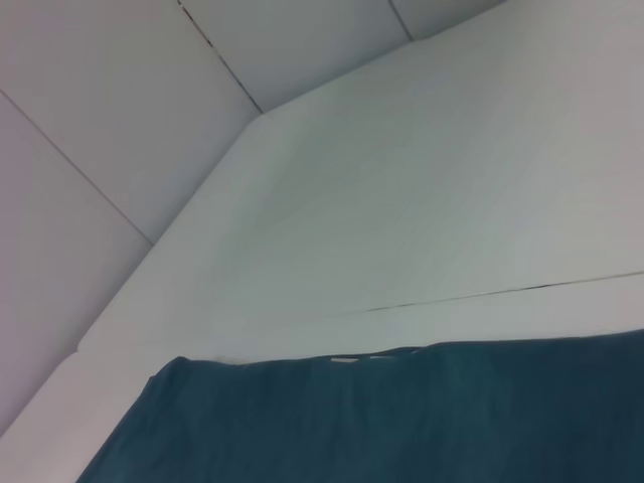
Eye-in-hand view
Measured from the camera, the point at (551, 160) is 52 cm away.
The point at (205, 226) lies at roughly 94 cm from the camera.
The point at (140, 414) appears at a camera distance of 61 cm.
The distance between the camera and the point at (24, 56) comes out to 91 cm.
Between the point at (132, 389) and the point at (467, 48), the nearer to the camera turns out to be the point at (132, 389).
